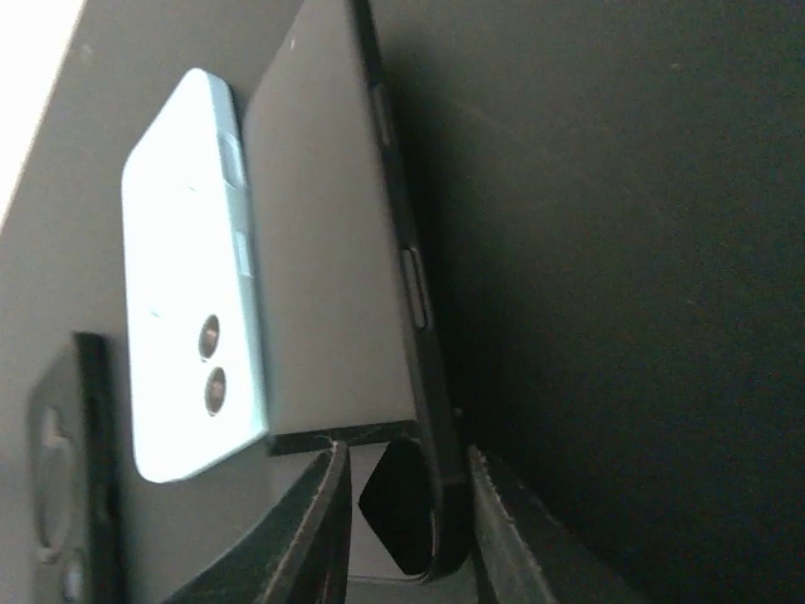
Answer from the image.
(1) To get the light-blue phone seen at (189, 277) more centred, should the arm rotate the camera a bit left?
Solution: Yes
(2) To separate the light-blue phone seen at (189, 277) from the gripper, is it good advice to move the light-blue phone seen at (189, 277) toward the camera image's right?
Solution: No
